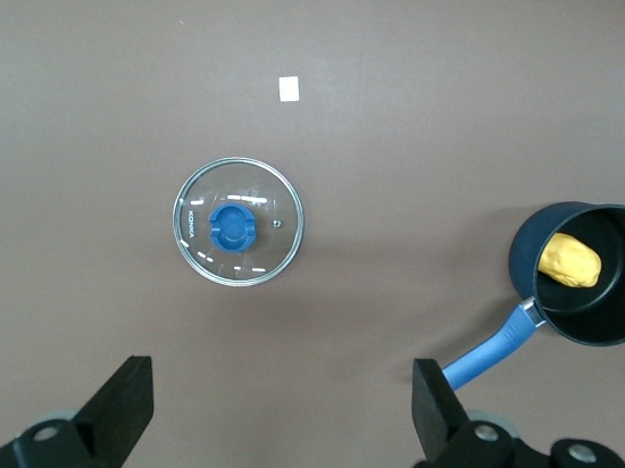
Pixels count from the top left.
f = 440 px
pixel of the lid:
(240, 222)
